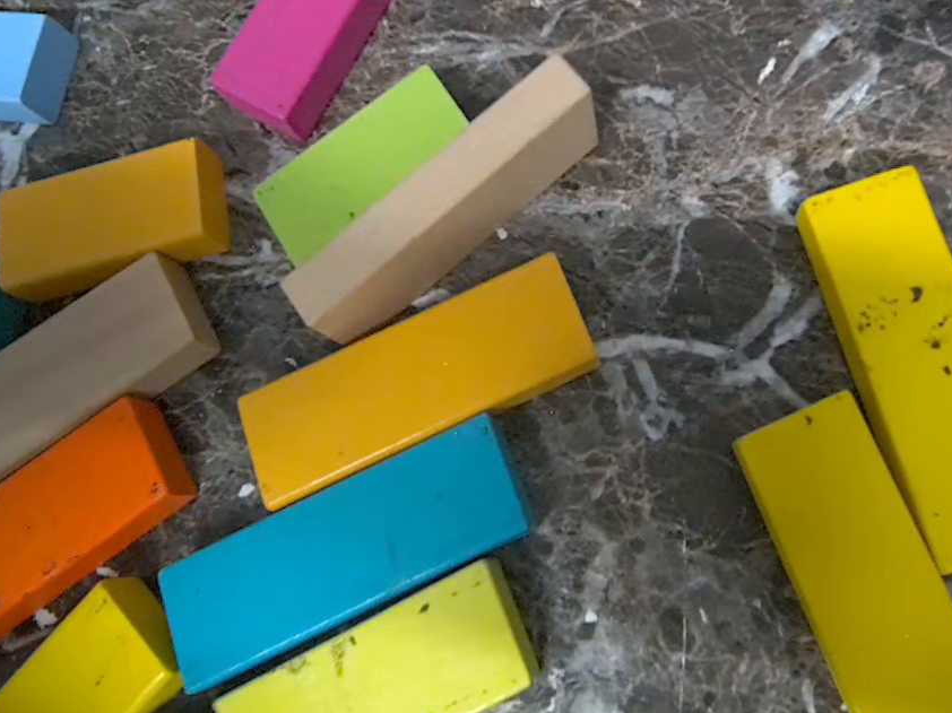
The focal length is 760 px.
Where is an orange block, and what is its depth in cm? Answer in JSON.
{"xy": [107, 485], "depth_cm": 19.9}
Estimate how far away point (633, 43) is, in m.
0.229
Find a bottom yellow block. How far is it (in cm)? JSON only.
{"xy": [100, 672], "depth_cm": 18.5}
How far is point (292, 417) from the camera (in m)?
0.198
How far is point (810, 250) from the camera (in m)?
0.203
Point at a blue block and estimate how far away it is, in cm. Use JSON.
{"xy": [356, 546], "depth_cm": 18.7}
